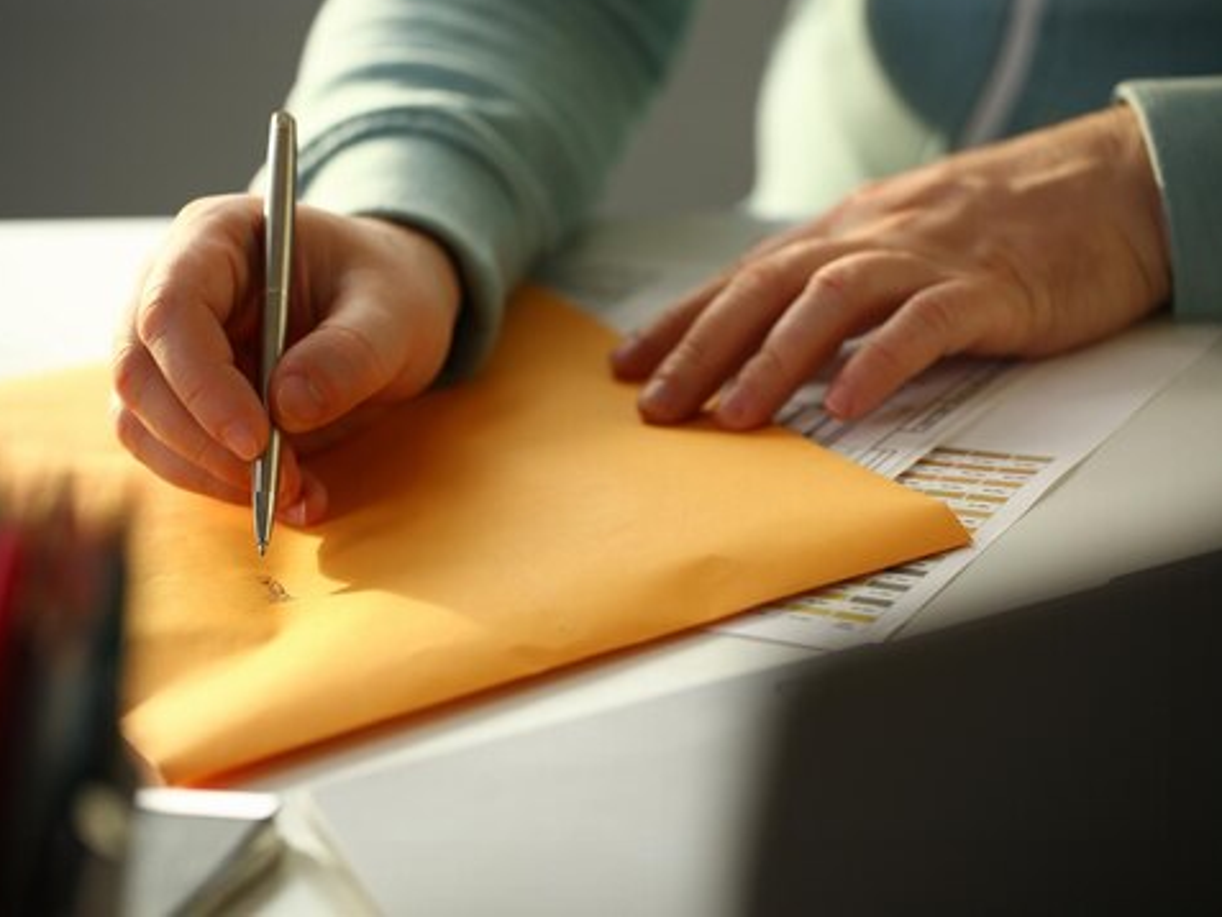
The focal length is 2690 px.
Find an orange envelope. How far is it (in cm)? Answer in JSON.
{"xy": [436, 546], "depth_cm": 80.7}
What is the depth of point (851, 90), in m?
1.19
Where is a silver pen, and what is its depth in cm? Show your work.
Position in the image: (275, 311)
Edges: (260, 551), (280, 111)
Span in the image = √((280 − 260)² + (551 − 111)²) = 440 px
Actual span ≈ 13.9 cm
Distance = focal length × actual span / span in the image = 2690 × 13.9 / 440 = 85.0 cm
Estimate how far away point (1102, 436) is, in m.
0.87
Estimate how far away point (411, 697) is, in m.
0.73
